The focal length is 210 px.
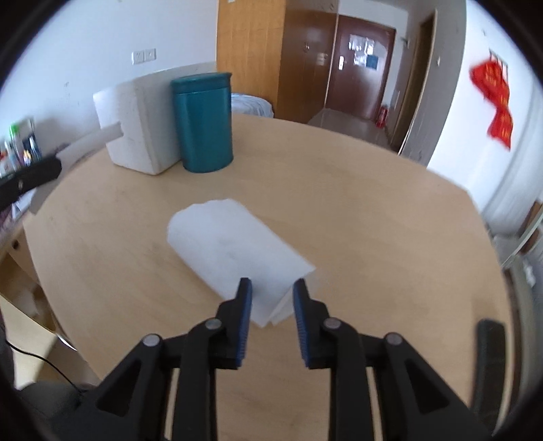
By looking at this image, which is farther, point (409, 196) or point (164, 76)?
point (409, 196)

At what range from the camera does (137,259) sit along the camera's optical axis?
185mm

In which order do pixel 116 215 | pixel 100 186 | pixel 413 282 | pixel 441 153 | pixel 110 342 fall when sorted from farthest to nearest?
pixel 441 153, pixel 100 186, pixel 116 215, pixel 413 282, pixel 110 342

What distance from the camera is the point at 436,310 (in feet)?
0.529

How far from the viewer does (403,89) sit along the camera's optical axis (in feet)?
6.378

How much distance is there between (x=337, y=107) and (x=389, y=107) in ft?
3.287

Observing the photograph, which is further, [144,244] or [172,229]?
[144,244]

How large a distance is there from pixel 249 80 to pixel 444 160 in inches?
64.51

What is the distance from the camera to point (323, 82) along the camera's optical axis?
2.745 metres

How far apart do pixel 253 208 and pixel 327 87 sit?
13.098ft

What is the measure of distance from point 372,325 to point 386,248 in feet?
0.321

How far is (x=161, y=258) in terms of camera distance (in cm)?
18.9

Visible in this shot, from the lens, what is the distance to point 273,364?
0.134 meters

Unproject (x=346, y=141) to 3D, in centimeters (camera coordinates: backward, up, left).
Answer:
(-41.6, 20.0, -16.8)

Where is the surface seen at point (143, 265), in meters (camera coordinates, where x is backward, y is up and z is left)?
(-0.182, -0.035, 0.131)

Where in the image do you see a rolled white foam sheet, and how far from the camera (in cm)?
[234, 248], 14.2 cm

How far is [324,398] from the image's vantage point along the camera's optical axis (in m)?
0.114

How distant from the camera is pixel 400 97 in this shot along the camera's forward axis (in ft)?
6.895
